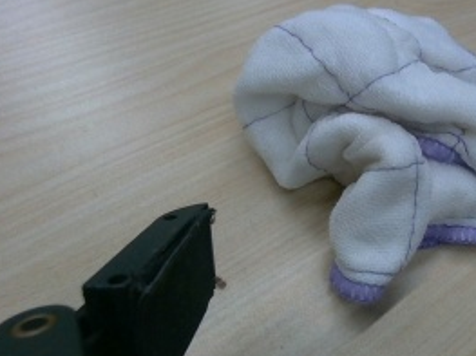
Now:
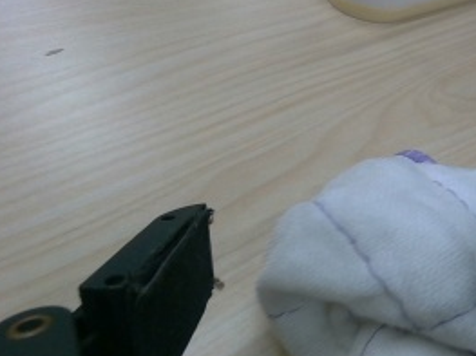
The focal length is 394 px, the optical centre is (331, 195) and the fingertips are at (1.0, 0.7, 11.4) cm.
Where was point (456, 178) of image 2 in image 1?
[396, 16]
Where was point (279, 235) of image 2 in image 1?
[248, 55]
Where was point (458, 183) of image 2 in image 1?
[396, 18]
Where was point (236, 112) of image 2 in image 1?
[222, 14]
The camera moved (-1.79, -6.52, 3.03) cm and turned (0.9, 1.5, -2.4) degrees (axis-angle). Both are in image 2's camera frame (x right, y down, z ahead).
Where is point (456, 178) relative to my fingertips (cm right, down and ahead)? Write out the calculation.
Match in image 1: (396, 16)
Lens distortion: small
With the camera's turn undone = (396, 16) rotated by (-0.9, -1.5, 2.4) degrees = (392, 27)
Shift in y = 27 − 178 = -151 px
Pixels from centre = 27 − 195 = -168 px
Depth = (focal length × move down − pixels from centre × move ahead) / shift = (394 × (-6.52) − (-168) × 3.03) / (-151) = (-2568.88 − (-509.04)) / (-151) = -2059.84 / (-151) = 13.6 cm
Right of the camera = (x − centre x) × depth / focal length = (456 − 331) × 13.6 / 394 = 4.3 cm
Down from the camera = (y − centre y) × depth / focal length = (178 − 195) × 13.6 / 394 = -0.6 cm
From the fingertips = (right, down, depth) − fingertips = (4.3, -0.6, 13.6) − (1.0, 0.7, 11.4) = (3.3, -1.3, 2.2) cm
Between the fingers? no
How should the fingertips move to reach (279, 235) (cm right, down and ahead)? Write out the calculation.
Match in image 1: (248, 55)
Lens distortion: small
With the camera's turn undone = (248, 55) rotated by (-0.9, -1.5, 2.4) degrees = (243, 58)
Shift in y = 58 − 235 = -177 px
Pixels from centre = 58 − 195 = -137 px
Depth = (focal length × move down − pixels from centre × move ahead) / shift = (394 × (-6.52) − (-137) × 3.03) / (-177) = (-2568.88 − (-415.11)) / (-177) = -2153.77 / (-177) = 12.2 cm
Right of the camera = (x − centre x) × depth / focal length = (279 − 331) × 12.2 / 394 = -1.6 cm
Down from the camera = (y − centre y) × depth / focal length = (235 − 195) × 12.2 / 394 = 1.2 cm
From the fingertips = (right, down, depth) − fingertips = (-1.6, 1.2, 12.2) − (1.0, 0.7, 11.4) = (-2.6, 0.5, 0.8) cm
Between the fingers? maybe
